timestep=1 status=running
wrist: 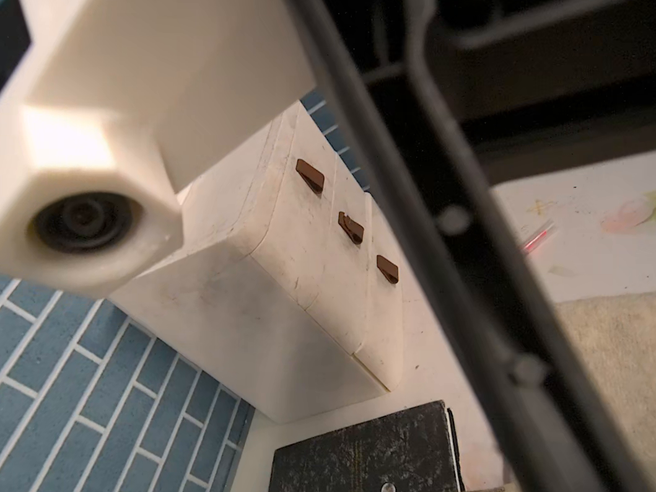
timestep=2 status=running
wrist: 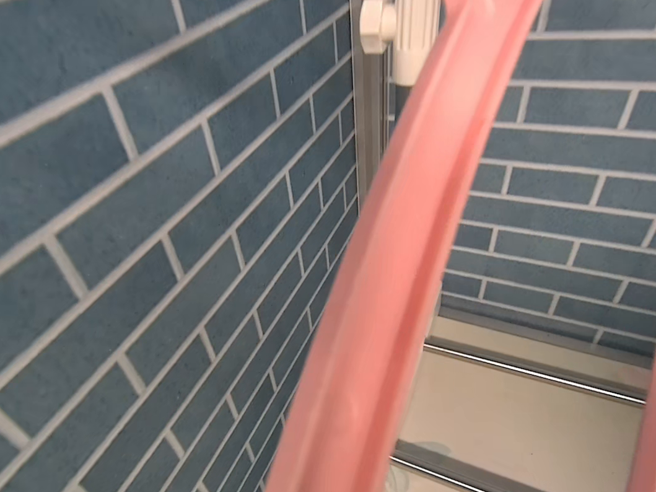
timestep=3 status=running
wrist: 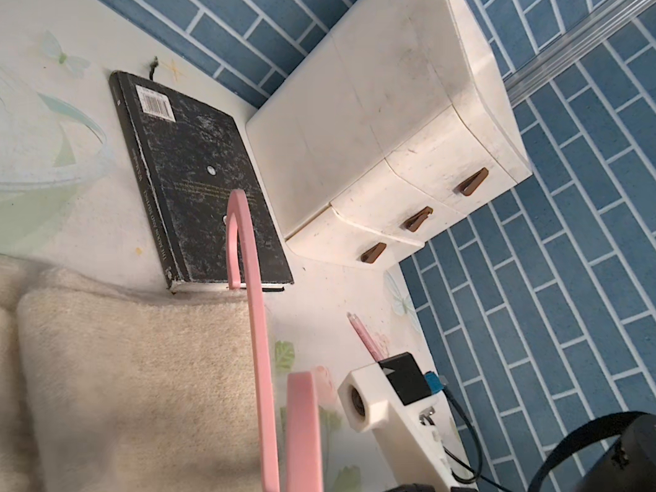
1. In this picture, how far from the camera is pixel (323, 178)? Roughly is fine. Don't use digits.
forty-nine centimetres
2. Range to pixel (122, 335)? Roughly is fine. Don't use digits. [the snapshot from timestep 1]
forty-nine centimetres
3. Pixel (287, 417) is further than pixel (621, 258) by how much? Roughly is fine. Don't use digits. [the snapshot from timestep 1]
eleven centimetres
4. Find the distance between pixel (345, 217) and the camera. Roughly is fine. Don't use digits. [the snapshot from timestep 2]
fifty-six centimetres
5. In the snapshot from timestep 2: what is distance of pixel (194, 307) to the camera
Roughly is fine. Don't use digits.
thirty-one centimetres
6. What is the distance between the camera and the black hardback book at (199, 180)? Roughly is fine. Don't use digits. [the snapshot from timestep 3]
forty-one centimetres
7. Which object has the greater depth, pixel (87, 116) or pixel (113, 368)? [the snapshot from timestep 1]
pixel (113, 368)
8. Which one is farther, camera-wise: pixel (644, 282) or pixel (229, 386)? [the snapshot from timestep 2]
pixel (644, 282)
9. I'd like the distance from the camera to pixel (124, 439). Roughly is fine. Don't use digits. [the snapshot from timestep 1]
forty-five centimetres
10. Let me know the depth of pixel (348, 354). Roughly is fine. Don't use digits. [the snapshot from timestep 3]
fifty-one centimetres
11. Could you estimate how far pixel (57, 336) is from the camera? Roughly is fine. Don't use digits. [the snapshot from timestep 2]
twenty-one centimetres
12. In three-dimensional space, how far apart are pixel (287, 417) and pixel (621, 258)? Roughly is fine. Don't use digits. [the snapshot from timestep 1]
forty centimetres
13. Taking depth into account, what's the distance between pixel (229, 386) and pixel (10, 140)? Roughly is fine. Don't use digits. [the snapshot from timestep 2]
twenty-seven centimetres
